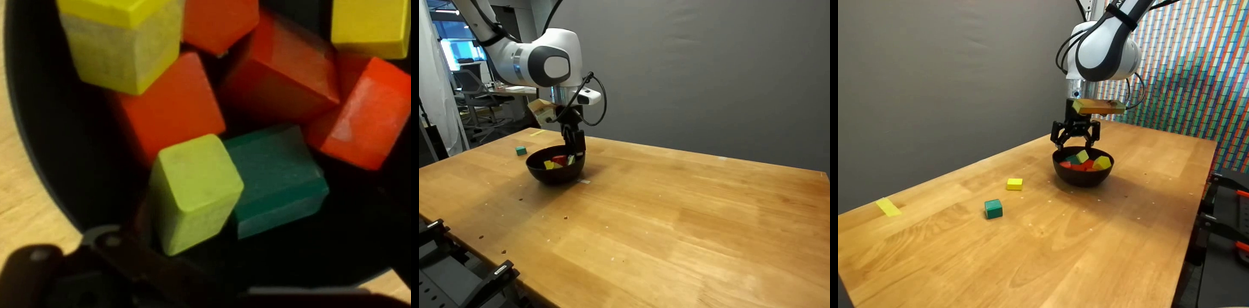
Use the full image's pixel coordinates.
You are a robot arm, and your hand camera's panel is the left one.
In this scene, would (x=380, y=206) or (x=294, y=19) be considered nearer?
(x=380, y=206)

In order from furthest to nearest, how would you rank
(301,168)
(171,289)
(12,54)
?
(301,168) → (12,54) → (171,289)

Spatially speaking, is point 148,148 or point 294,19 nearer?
point 148,148

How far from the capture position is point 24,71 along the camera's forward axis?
0.12m

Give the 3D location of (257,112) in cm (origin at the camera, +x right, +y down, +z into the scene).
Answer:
(2.3, -1.9, 18.0)

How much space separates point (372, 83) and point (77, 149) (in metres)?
0.11

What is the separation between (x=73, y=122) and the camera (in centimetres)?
14.9

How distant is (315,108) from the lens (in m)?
0.17

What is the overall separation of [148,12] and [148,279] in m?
0.08

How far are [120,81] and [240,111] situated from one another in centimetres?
6.5

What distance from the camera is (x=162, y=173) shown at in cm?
14.7

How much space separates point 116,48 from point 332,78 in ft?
0.29

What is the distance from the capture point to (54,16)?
13.6 centimetres

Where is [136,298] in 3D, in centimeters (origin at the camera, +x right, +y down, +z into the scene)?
(-1.6, 3.4, 9.3)

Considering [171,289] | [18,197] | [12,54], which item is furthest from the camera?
[18,197]

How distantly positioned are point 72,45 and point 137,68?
22 millimetres

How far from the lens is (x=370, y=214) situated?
0.16 m

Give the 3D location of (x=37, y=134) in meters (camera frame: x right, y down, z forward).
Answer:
(-0.053, -0.006, 0.125)

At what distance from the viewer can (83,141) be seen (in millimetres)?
151

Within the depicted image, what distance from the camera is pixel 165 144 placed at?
6.18 inches

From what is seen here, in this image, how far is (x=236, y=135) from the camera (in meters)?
0.19

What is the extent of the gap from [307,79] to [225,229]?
74 millimetres

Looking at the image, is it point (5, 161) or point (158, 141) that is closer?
point (158, 141)
